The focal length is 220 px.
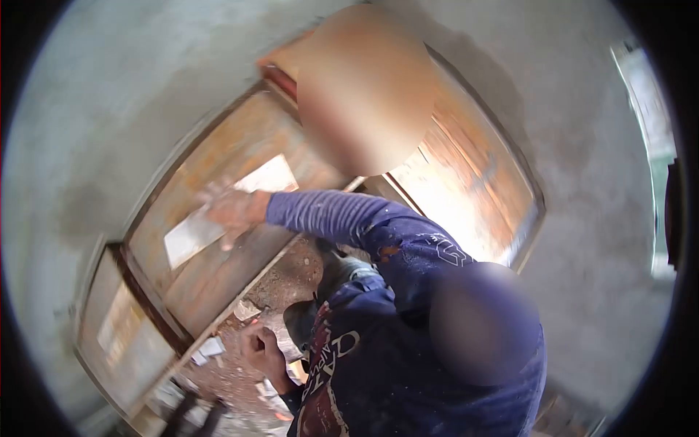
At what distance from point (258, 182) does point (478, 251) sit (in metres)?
0.667

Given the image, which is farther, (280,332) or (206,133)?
(280,332)

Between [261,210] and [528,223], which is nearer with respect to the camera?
[261,210]

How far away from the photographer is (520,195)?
0.623 m

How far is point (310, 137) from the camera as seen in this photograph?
632 millimetres

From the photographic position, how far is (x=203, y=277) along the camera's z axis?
1.934 ft

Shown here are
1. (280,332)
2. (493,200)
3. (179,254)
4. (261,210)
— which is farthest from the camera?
(280,332)

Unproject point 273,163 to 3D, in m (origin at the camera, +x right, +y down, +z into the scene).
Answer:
(-0.178, -0.132, 0.552)

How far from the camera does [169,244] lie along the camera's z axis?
0.546 m

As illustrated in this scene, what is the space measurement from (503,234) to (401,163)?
0.439 meters

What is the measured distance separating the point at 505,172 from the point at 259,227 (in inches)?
32.65

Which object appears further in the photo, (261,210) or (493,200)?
(493,200)

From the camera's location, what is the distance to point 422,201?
0.572 meters

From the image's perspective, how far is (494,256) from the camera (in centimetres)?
59.8

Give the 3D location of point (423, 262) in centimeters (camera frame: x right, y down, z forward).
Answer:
(8.8, 5.3, 22.7)

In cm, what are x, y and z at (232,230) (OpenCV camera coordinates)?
(-21.6, 3.3, 40.7)

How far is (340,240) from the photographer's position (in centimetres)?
34.1

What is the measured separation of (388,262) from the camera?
0.260 metres

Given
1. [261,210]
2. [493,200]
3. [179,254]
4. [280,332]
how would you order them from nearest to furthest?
[261,210] → [179,254] → [493,200] → [280,332]

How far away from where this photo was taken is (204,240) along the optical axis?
54.3 cm

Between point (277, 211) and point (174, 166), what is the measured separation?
525 mm

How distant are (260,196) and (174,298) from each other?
0.564 meters

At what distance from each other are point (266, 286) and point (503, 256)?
1.310 metres
